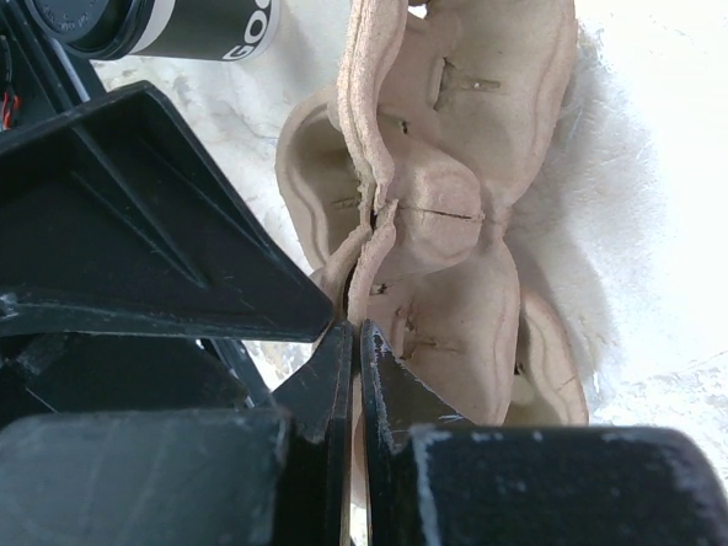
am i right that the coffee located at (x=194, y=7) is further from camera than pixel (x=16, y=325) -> yep
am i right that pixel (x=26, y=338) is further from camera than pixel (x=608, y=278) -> nope
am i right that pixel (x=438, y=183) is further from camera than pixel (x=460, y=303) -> nope
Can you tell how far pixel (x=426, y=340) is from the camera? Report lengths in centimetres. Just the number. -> 21.0
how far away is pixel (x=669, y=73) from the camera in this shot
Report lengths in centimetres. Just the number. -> 21.7
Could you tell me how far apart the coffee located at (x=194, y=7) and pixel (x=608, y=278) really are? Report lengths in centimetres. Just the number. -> 25.0
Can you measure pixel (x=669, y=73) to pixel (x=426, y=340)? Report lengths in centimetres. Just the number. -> 16.4
